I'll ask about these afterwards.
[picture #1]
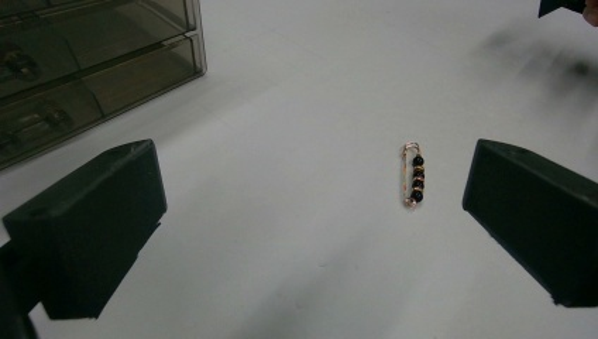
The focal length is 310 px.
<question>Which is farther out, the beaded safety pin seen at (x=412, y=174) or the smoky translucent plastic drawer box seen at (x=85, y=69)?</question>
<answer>The beaded safety pin</answer>
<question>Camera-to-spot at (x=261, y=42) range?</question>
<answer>Roughly 28.0 cm</answer>
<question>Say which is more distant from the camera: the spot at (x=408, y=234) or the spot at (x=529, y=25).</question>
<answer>The spot at (x=529, y=25)</answer>
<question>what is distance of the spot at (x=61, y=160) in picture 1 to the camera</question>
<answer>Roughly 17.5 cm</answer>
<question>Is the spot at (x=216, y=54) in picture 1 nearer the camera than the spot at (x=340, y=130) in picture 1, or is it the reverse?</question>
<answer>The spot at (x=340, y=130) in picture 1</answer>
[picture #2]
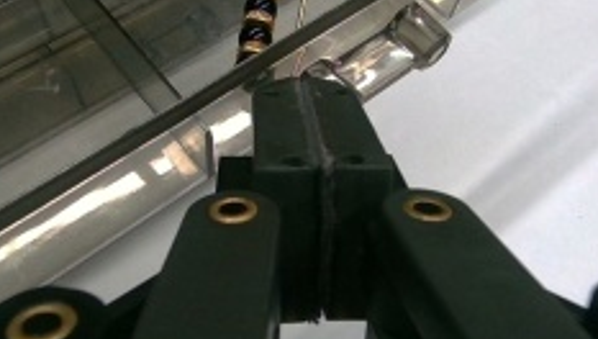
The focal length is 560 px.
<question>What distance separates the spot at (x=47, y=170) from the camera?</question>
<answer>Roughly 17.9 cm</answer>
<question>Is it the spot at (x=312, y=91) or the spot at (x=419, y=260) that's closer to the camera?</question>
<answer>The spot at (x=419, y=260)</answer>
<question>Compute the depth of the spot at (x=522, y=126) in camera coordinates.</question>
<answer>Roughly 20.5 cm</answer>
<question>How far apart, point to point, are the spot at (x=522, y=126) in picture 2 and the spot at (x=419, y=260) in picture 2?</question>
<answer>Roughly 15.2 cm</answer>
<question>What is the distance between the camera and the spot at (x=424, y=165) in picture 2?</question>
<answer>Roughly 19.3 cm</answer>
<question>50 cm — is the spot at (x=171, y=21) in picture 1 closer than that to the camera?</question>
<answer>Yes</answer>
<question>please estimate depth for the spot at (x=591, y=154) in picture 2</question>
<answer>Roughly 20.1 cm</answer>
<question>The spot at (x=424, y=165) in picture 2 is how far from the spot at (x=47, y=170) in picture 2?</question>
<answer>Roughly 12.7 cm</answer>
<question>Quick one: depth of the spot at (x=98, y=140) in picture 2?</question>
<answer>Roughly 18.7 cm</answer>
